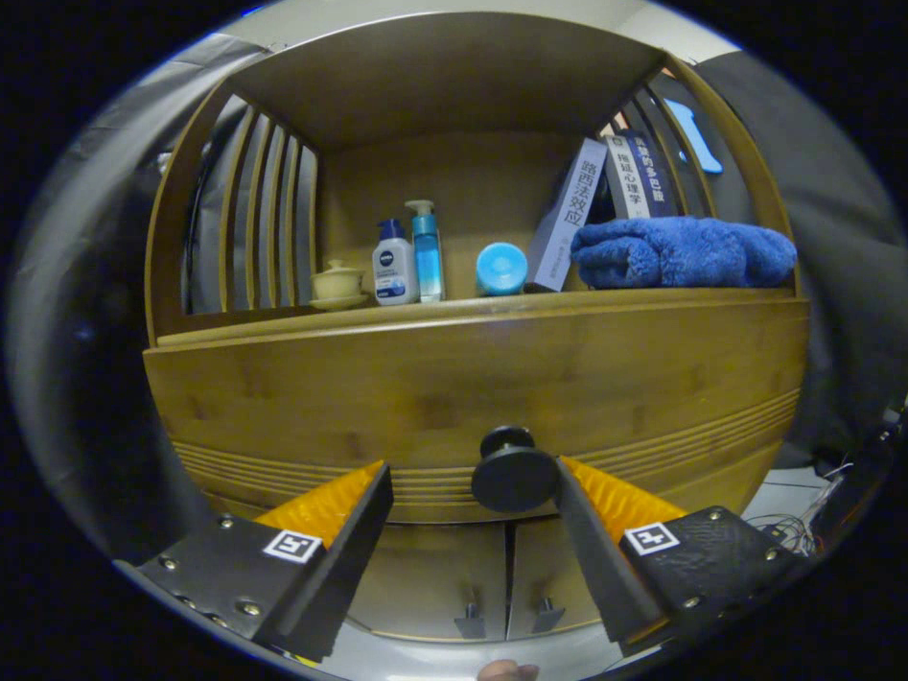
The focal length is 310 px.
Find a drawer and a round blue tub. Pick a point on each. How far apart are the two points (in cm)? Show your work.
Drawer: at (474, 393), depth ≈ 15.4 cm
Round blue tub: at (500, 269), depth ≈ 17.7 cm
Offset across the image ≈ 8.0 cm
Depth offset = 17.7 - 15.4 = 2.3 cm
Distance = √(offset across the image² + depth offset²) = √(8.0² + 2.3²) = 8.3 cm
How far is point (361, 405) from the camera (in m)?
0.15
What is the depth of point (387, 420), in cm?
15.7
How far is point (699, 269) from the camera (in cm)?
15.0
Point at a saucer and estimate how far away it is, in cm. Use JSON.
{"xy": [339, 303], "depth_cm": 40.3}
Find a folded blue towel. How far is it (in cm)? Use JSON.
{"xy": [683, 251], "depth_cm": 15.1}
